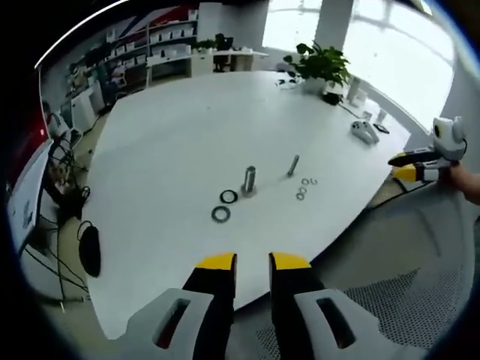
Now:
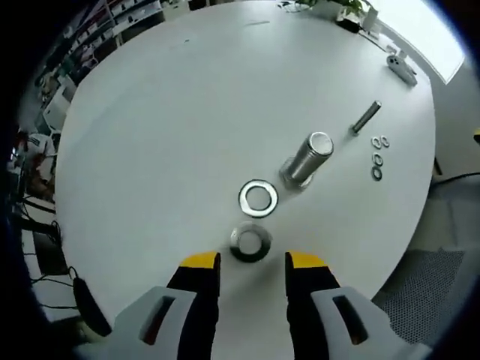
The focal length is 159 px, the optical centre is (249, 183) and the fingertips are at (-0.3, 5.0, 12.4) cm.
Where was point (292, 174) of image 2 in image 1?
[245, 187]
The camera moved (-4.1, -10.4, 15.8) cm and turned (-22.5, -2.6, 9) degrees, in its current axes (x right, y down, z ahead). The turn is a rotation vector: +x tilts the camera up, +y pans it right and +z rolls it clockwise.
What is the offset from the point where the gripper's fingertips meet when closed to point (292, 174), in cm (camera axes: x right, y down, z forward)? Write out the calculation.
In image 1: (245, 187)
Lens distortion: small
Corrected for the turn = (245, 187) rotated by (22.5, 2.6, -9) degrees = (248, 122)
Parallax in y = 122 − 174 = -52 px
Pixels from centre = 122 − 183 = -61 px
Depth = (focal length × move down − pixels from centre × move ahead) / parallax = (159 × (-10.4) − (-61) × 15.8) / (-52) = (-1653.6 − (-963.8)) / (-52) = -689.8 / (-52) = 13.3 cm
Right of the camera = (x − centre x) × depth / focal length = (292 − 249) × 13.3 / 159 = 3.6 cm
Down from the camera = (y − centre y) × depth / focal length = (174 − 183) × 13.3 / 159 = -0.8 cm
Offset = (right, down, depth) − fingertips = (3.6, -0.8, 13.3) − (-0.3, 5.0, 12.4) = (3.9, -5.8, 0.9) cm
Would the fingertips close on that exact spot? no
